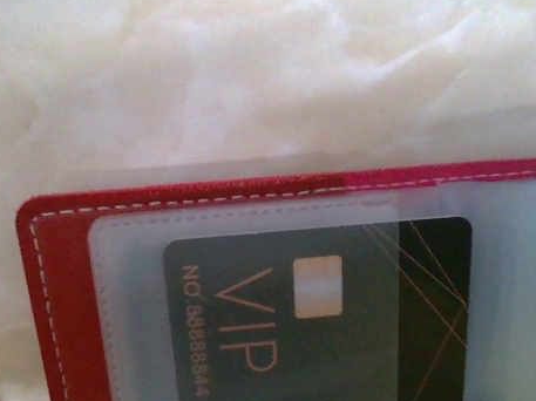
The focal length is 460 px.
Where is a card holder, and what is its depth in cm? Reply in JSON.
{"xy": [103, 253], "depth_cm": 8.0}
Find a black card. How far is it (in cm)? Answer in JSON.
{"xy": [320, 338], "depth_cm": 8.5}
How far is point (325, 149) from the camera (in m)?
0.09
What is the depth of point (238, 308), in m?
0.08
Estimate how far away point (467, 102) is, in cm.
8.7
